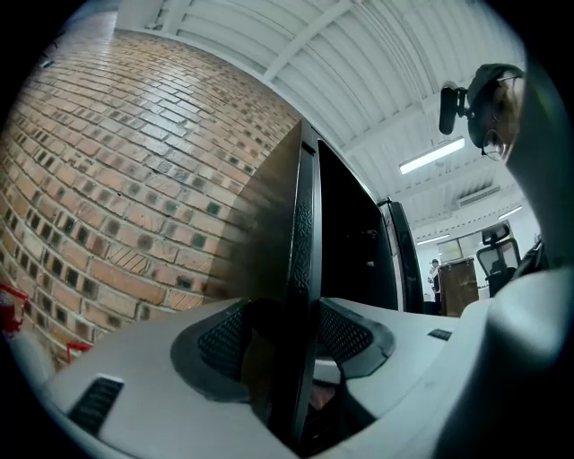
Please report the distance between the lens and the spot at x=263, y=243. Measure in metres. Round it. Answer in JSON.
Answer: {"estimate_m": 0.13}
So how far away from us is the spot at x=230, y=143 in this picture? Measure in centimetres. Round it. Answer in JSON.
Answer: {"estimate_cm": 53}
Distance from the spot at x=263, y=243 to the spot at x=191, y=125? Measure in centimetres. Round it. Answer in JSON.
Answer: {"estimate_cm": 65}
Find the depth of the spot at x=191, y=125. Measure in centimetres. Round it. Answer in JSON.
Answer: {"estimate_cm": 42}
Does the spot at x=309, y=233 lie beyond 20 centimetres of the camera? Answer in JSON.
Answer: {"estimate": false}
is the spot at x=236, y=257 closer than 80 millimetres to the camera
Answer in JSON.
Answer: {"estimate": false}
